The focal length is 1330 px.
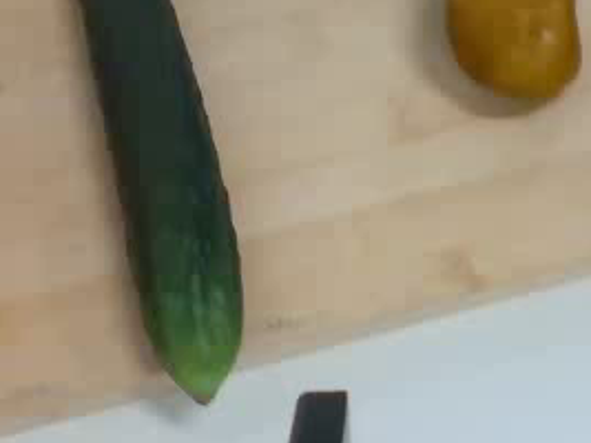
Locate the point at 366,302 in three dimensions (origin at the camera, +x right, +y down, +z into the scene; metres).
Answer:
(0.027, 0.031, 0.513)

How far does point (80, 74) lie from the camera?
1.857 feet

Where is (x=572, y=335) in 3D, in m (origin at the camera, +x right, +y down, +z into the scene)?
(0.107, 0.044, 0.512)

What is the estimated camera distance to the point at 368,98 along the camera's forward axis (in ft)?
1.81

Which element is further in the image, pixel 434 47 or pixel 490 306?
pixel 434 47

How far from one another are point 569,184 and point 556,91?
0.04m

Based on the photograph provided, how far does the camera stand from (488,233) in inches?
20.57

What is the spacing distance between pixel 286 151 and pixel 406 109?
0.172ft

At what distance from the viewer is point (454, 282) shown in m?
0.52

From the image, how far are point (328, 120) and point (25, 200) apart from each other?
12.4cm

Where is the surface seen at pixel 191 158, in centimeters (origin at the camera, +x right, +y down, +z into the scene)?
(-3.8, -2.3, 49.9)

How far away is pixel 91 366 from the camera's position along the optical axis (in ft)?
1.67

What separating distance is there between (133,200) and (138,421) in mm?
84

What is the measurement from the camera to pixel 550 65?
516 millimetres

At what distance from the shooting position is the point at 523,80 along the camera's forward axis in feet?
1.70

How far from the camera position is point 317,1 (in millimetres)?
576

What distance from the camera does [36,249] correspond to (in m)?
0.53

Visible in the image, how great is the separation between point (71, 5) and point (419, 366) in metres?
0.21

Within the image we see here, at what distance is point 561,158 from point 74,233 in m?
0.20
